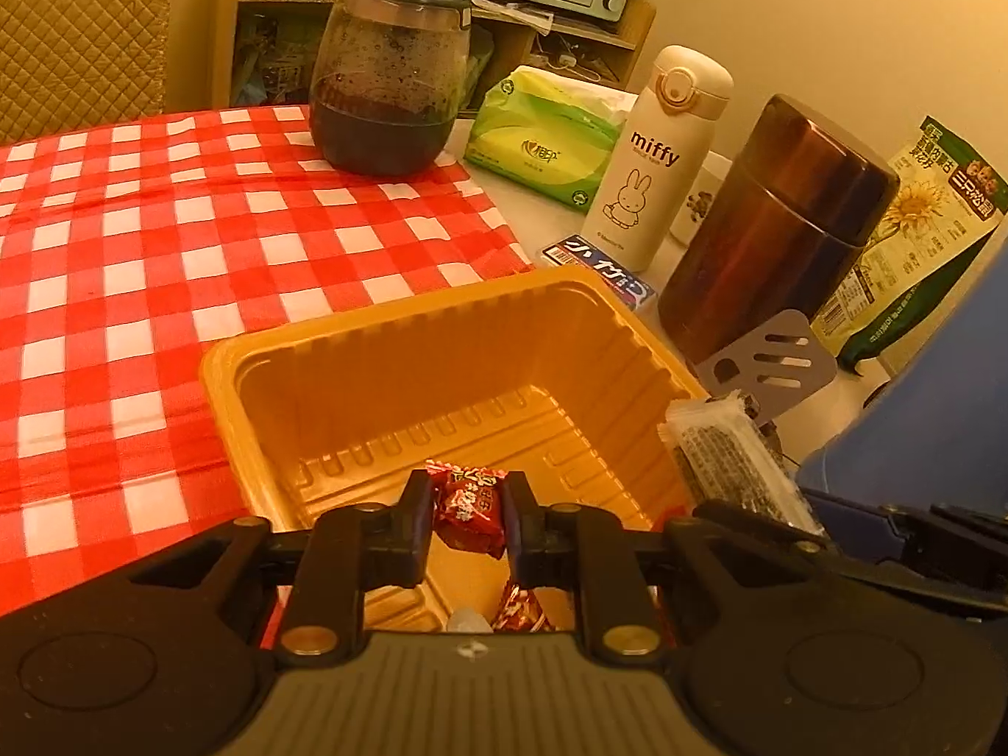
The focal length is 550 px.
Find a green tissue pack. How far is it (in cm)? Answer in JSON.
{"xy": [549, 131], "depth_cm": 46.5}
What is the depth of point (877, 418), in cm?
26.1
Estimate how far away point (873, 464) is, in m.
0.25
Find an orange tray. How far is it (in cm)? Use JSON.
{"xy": [532, 373], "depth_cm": 31.1}
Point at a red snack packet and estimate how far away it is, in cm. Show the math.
Pixel: (467, 520)
Opposite edges: (465, 468), (465, 550)
Span in pixels = 550 - 468 = 82 px
True span ≈ 2.1 cm
Distance = focal length × true span / span in pixels = 550 × 2.1 / 82 = 14.1 cm
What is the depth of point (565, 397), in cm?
30.7
